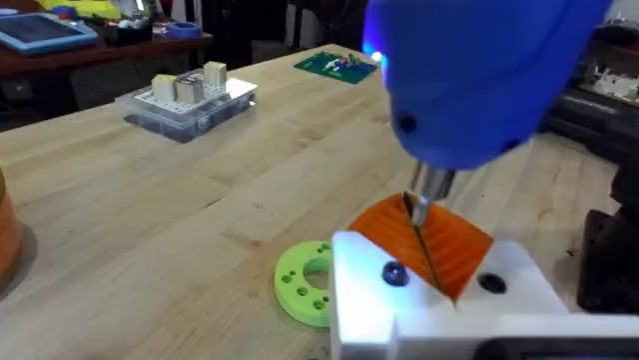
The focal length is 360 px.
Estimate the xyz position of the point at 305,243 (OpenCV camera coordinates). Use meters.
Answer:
(-0.012, 0.061, 0.369)

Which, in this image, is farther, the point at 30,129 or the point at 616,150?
the point at 616,150

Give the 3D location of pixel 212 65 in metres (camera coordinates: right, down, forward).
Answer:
(-0.179, -0.202, 0.622)

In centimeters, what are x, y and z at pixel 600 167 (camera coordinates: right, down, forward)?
(50.3, -2.9, 64.4)

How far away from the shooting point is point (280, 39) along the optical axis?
2.460 meters

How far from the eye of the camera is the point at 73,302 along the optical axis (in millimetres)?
309

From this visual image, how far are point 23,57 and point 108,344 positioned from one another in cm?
117.0

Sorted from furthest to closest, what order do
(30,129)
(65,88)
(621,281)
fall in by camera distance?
1. (65,88)
2. (30,129)
3. (621,281)

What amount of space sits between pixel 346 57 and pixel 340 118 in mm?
437

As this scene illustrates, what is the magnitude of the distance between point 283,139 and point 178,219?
0.236 m

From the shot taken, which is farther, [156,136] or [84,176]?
[156,136]

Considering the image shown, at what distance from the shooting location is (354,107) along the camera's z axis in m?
0.738

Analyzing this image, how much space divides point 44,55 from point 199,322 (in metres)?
1.210

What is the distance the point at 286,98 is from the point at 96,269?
0.485 m

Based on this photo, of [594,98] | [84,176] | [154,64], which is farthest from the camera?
[154,64]

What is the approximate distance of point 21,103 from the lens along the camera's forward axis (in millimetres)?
2004

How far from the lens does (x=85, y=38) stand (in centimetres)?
117.0

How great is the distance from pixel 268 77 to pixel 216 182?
42.6 cm

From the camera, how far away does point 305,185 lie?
491 millimetres

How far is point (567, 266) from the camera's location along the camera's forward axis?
0.422 meters

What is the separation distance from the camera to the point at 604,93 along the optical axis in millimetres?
911

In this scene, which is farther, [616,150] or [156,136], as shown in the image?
[616,150]

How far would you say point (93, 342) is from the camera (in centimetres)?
28.4
